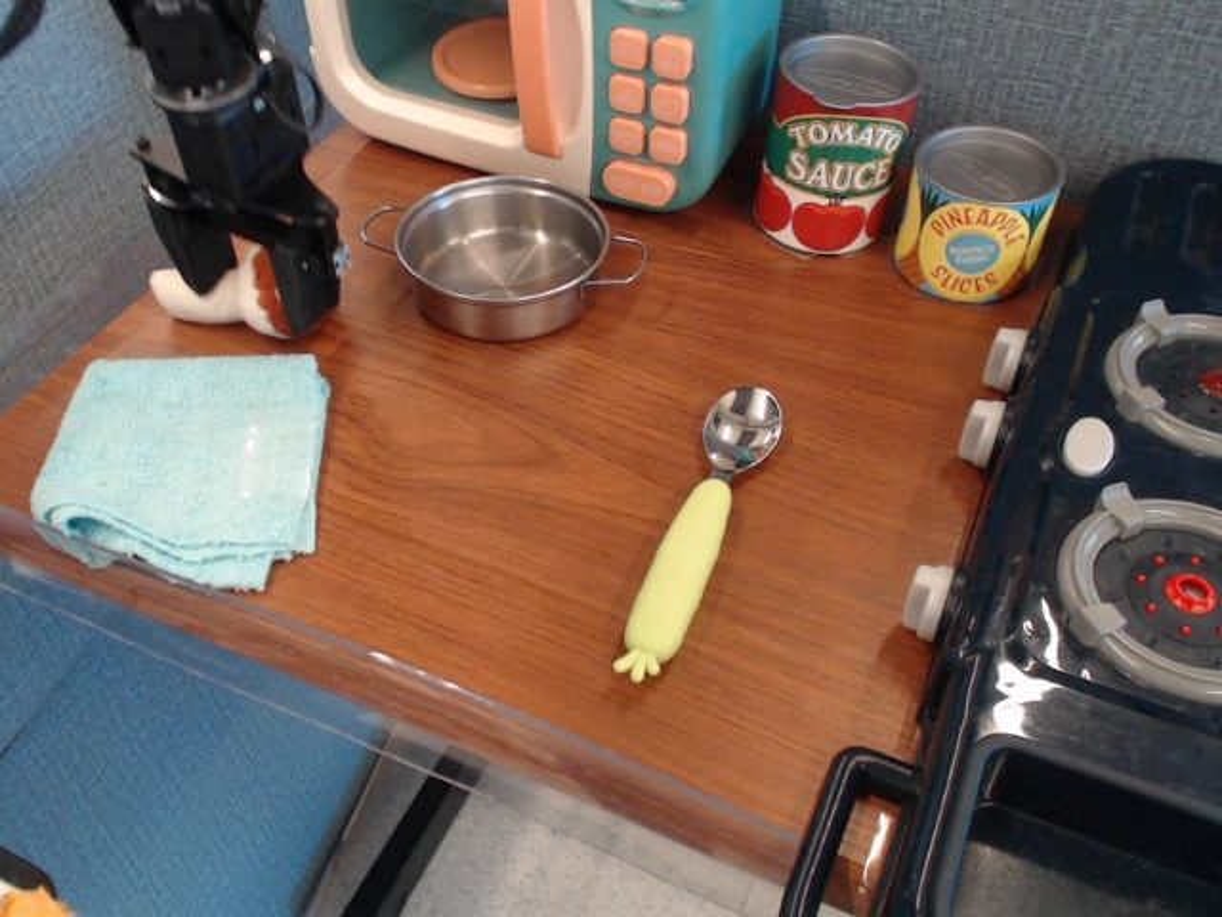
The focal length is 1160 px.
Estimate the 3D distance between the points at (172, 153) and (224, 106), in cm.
6.8
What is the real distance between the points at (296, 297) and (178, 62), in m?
0.104
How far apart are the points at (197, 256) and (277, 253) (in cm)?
6.3
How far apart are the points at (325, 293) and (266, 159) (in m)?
0.065
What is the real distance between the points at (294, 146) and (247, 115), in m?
0.034
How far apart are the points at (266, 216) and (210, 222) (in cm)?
2.7
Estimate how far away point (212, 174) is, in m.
0.461
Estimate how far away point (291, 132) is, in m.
0.478
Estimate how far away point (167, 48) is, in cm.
41.9
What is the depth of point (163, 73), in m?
0.426
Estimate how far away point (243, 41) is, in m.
0.428
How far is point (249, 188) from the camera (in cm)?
46.6
